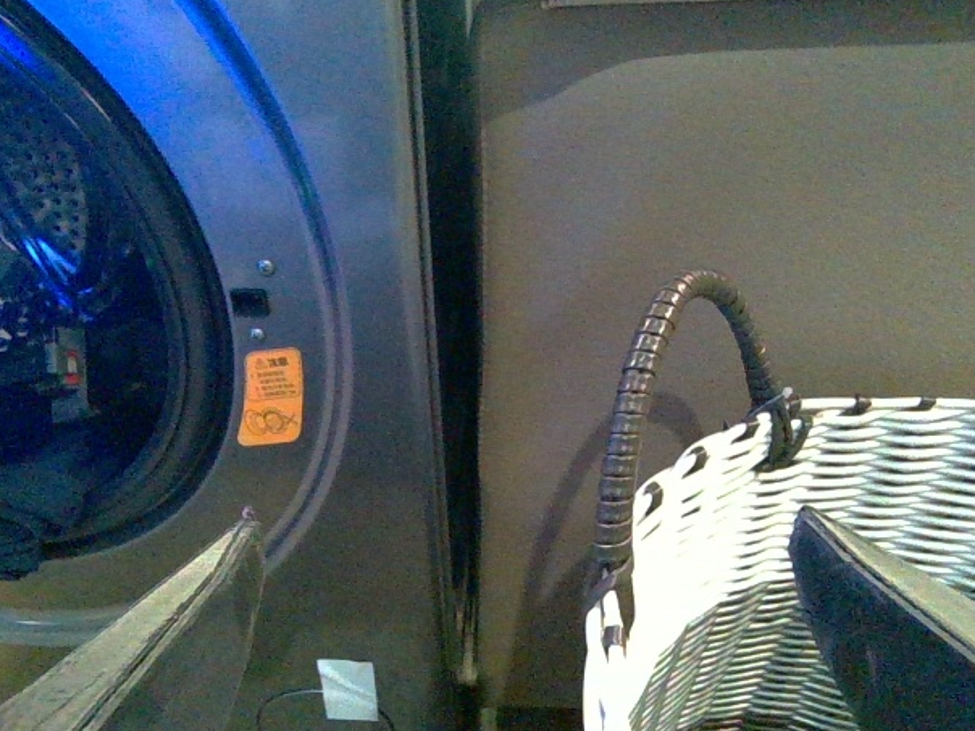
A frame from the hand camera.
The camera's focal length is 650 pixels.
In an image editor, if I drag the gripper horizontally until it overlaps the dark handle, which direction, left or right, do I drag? right
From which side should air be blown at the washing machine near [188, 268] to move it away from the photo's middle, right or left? right
